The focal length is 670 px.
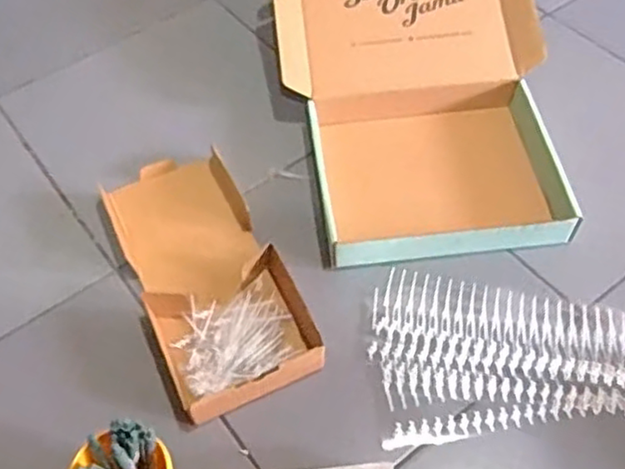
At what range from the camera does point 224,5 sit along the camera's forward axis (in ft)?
3.604

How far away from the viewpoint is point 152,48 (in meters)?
1.046

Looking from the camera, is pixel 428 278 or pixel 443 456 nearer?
pixel 443 456

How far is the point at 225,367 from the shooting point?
0.751m

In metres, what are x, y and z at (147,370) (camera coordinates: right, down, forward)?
(-0.185, 0.152, 0.746)

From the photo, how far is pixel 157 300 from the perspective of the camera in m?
0.794

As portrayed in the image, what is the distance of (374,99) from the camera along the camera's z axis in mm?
933

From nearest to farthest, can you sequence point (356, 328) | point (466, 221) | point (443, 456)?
point (443, 456) → point (356, 328) → point (466, 221)

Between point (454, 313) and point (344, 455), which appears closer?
point (344, 455)

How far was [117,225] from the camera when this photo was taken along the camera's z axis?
0.857 metres

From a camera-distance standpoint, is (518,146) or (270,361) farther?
(518,146)

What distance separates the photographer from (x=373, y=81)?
3.064 feet

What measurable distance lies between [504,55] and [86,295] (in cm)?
63.6

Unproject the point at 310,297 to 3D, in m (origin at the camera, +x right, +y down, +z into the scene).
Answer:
(-0.003, 0.075, 0.791)

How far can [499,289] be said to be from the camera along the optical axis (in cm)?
79.8

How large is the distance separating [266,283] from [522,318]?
304 mm

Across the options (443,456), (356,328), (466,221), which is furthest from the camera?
(466,221)

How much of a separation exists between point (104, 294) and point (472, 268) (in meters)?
0.446

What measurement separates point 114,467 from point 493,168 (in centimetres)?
59.5

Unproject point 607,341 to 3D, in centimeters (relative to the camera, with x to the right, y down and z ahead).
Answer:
(33.2, 12.1, 75.3)

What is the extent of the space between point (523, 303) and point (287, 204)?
0.316m

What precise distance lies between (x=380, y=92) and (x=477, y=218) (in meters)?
0.221

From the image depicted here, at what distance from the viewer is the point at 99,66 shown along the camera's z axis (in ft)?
3.393
